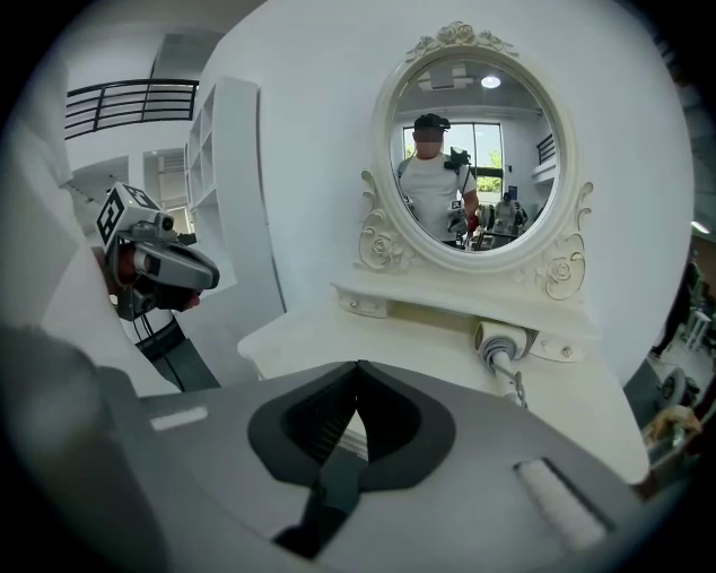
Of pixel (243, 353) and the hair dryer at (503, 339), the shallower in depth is the hair dryer at (503, 339).
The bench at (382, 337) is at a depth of 17.0in.
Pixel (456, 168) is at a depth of 14.4in.
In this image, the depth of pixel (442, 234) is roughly 17.7in.
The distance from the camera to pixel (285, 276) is 39.8in.
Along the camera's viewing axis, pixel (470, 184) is 14.4in out.
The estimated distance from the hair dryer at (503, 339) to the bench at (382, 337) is 11.1in.
